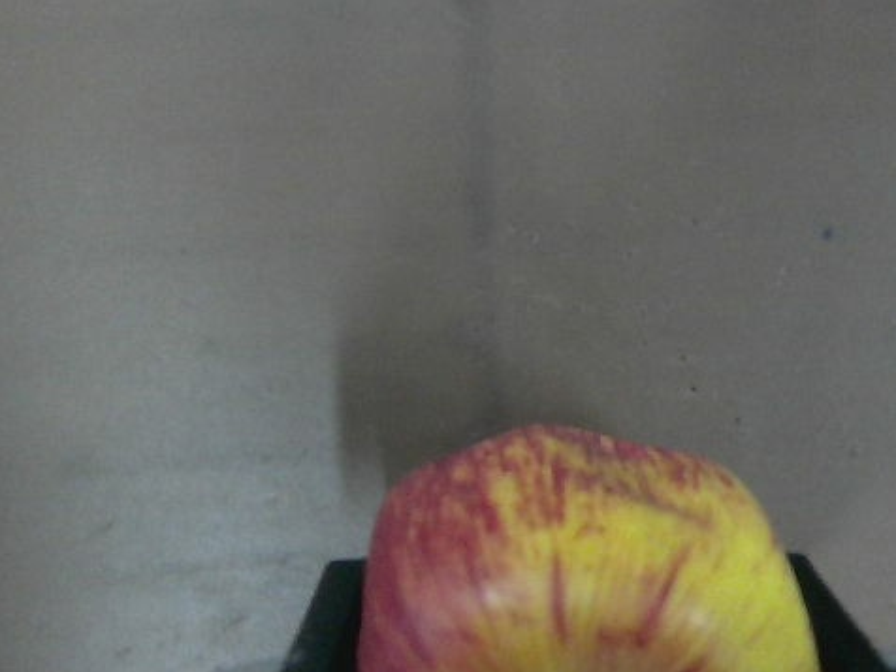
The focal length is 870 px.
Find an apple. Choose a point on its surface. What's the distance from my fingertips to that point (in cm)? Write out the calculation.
Where the fingertips would meet: pixel (565, 599), depth ≈ 16.0 cm
Apple: pixel (569, 582), depth ≈ 11.0 cm
Forward = object depth - fingertip depth = 11.0 - 16.0 = -5.0 cm
Right of the fingertips ≈ -0.3 cm
Down from the fingertips ≈ -2.0 cm
Total distance = √(forward² + right² + down²) = √((-5.0)² + (-0.3)² + (-2.0)²) = 5.4 cm
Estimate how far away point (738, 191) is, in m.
0.156
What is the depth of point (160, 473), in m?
0.160
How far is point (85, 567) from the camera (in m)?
0.161
